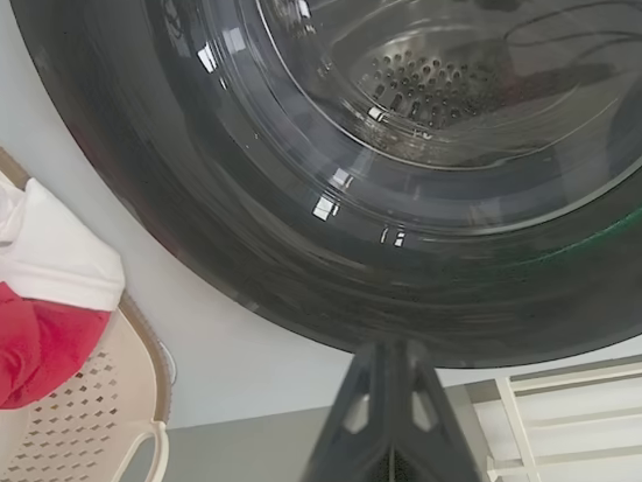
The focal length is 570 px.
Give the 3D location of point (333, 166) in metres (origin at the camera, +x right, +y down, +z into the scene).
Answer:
(0.009, -0.052, 0.404)

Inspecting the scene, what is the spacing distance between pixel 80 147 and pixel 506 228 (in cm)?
28.7

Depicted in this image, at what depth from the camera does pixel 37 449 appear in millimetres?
483

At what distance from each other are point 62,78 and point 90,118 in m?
0.027

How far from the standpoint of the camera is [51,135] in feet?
1.403

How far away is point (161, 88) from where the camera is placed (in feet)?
1.144

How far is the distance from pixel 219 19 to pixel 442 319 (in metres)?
0.246

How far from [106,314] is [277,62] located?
0.232m

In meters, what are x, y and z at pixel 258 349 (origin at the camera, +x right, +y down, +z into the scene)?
(-0.055, 0.097, 0.510)

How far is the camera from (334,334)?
0.423 metres

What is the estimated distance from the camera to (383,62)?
1.255ft

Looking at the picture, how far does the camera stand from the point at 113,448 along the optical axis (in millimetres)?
466

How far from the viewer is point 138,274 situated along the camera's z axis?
0.489 metres

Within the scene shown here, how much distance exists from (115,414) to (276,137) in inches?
10.97

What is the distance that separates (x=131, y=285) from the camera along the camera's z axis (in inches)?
19.56

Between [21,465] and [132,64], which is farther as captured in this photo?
[21,465]

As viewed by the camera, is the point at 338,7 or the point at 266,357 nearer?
the point at 338,7

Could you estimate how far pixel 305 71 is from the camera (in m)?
0.387

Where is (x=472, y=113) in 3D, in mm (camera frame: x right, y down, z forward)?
(104, -87, 381)

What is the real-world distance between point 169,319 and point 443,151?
280 millimetres
